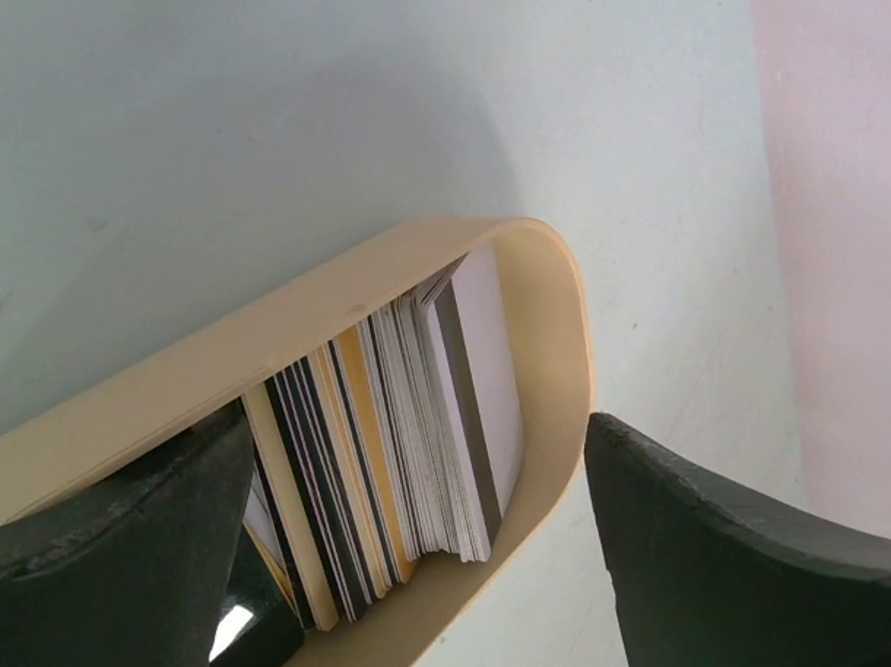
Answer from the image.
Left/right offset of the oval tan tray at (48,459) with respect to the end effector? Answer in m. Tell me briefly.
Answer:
It's 0.064 meters left.
